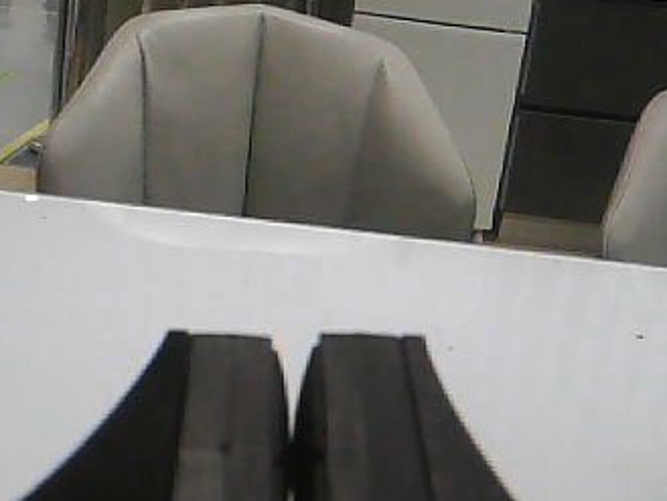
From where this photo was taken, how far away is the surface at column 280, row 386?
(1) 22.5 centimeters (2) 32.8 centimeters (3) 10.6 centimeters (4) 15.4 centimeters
(3) 10.6 centimeters
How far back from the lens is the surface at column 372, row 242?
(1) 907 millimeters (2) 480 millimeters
(1) 907 millimeters
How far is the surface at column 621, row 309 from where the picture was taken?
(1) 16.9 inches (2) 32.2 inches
(2) 32.2 inches
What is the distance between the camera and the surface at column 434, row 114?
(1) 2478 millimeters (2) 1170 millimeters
(2) 1170 millimeters
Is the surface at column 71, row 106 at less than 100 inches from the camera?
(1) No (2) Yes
(2) Yes
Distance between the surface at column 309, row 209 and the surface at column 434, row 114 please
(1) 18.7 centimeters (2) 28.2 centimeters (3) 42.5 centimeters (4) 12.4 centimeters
(1) 18.7 centimeters
